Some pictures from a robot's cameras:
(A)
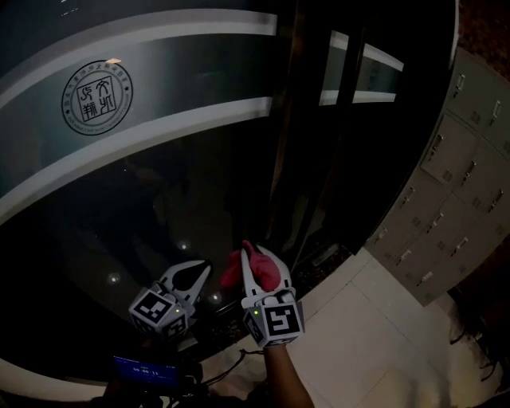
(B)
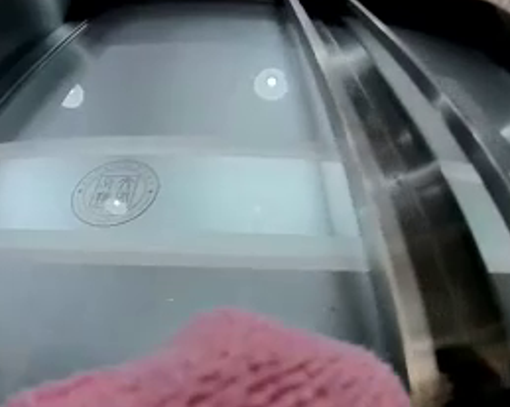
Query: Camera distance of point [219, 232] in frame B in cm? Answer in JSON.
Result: {"result_cm": 36.8}
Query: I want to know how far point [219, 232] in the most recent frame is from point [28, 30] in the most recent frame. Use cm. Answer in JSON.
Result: {"result_cm": 94.0}
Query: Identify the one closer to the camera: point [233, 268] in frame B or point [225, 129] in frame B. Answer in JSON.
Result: {"result": "point [233, 268] in frame B"}
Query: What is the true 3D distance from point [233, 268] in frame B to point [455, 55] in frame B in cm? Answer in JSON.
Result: {"result_cm": 123.9}
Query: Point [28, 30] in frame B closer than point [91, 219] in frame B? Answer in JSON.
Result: {"result": false}
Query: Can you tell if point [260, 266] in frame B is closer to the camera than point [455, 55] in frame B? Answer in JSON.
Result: {"result": true}
